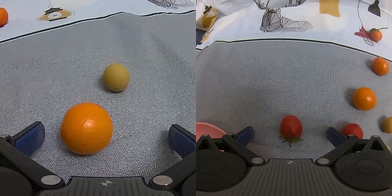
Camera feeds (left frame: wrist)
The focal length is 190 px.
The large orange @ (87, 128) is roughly 3.6 cm across.
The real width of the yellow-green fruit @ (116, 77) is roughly 2.7 cm.
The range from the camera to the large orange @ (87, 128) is 11.8 cm.
